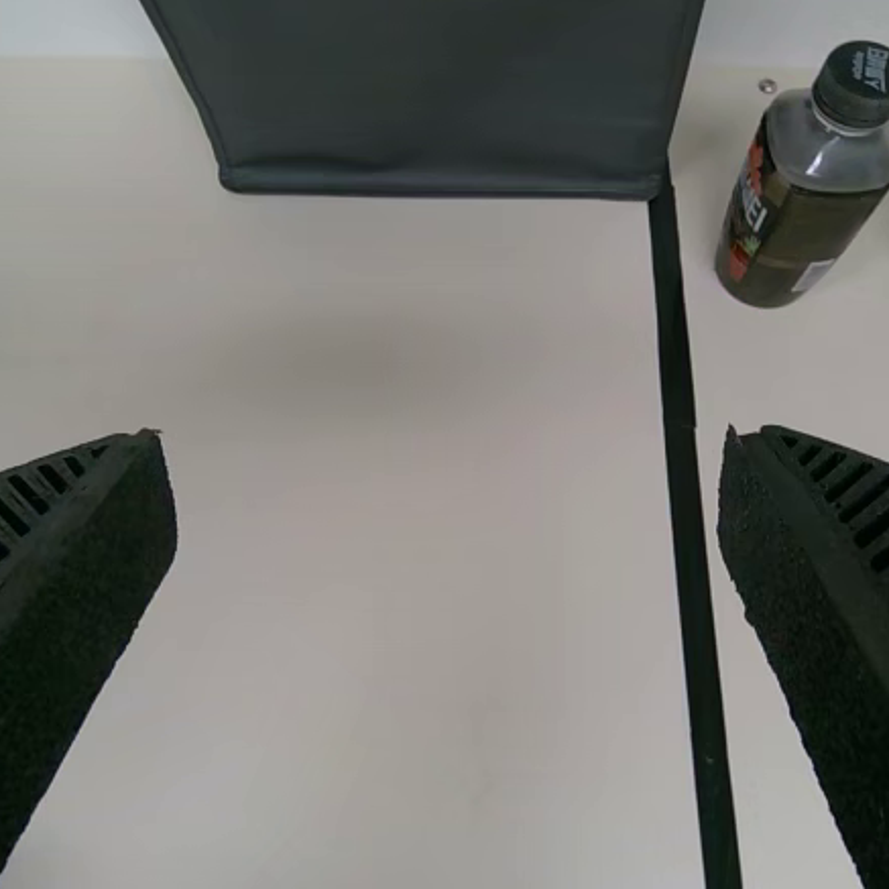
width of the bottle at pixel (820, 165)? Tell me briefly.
That'd be about 7.1 cm.
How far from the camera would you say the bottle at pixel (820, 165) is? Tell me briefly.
39.8 cm or so.
